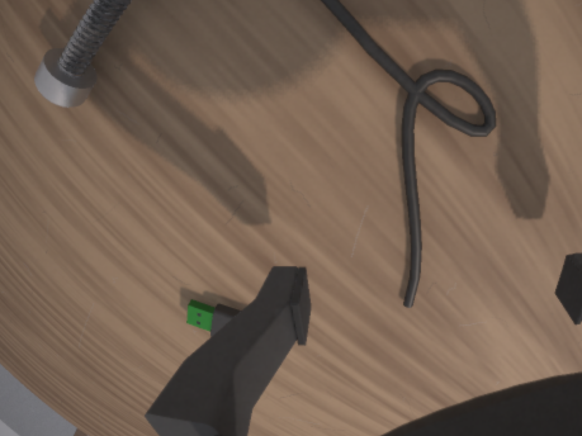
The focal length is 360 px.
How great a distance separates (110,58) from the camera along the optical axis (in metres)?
0.113

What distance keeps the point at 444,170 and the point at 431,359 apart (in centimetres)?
9.3

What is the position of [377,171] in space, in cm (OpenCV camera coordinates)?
(2.8, -1.5, 11.6)

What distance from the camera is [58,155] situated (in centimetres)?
13.6

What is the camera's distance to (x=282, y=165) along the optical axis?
0.121m

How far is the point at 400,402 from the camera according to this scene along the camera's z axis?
0.171m

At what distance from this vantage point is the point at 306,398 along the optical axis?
0.178 m

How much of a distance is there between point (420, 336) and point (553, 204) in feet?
0.262

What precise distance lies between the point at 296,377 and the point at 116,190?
0.395ft

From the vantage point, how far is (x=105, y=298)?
16.9cm

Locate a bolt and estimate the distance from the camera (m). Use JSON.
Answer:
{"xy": [70, 69], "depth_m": 0.101}

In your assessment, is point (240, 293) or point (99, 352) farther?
point (99, 352)

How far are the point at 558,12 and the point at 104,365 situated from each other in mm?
286

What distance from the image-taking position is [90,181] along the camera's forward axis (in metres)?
0.138

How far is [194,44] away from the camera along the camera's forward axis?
0.107 m

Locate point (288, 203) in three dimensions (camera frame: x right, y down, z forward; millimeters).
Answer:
(-1, -5, 127)
